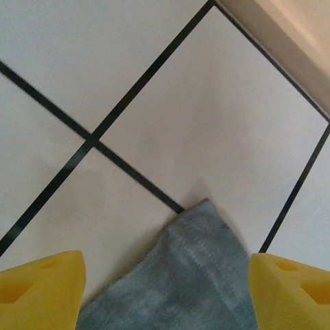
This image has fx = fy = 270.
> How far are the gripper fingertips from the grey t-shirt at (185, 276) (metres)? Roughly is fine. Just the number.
0.03
